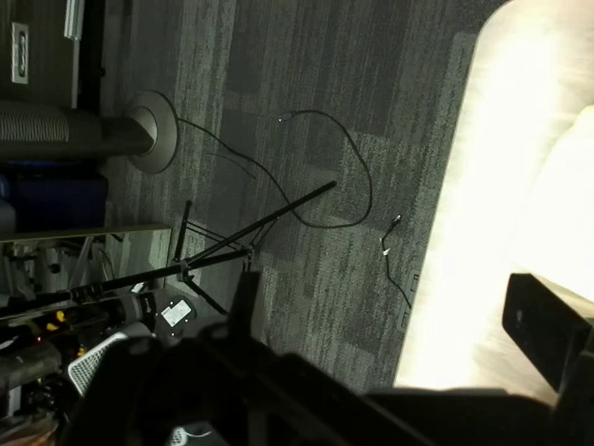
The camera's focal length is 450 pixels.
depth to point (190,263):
1.27m.
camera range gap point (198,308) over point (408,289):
0.48m.
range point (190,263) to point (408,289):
0.62m.
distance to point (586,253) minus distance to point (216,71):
-1.17m.
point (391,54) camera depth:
1.25m.
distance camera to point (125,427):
0.08m.
